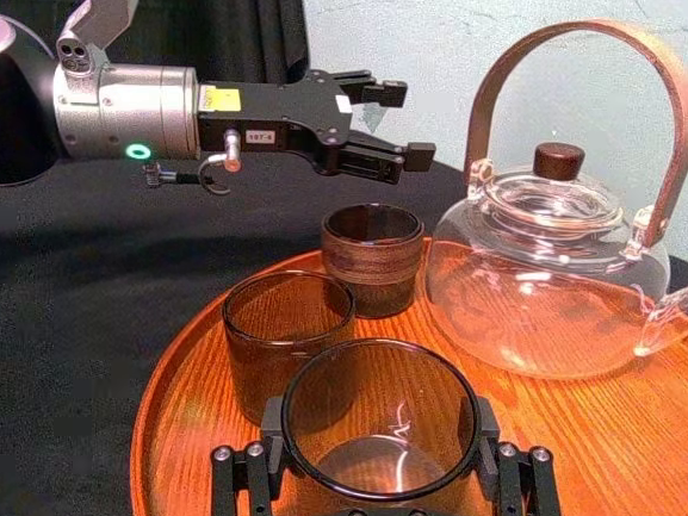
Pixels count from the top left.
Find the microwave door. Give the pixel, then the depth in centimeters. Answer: I don't see any microwave door in this image.
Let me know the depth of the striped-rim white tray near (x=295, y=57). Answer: There isn't a striped-rim white tray in this view.
Determine the distance from the spot at pixel (x=495, y=387) to the spot at pixel (x=497, y=335). Answer: around 3.0cm
Give the pixel coordinates of the tray. Answer: (x=645, y=457)
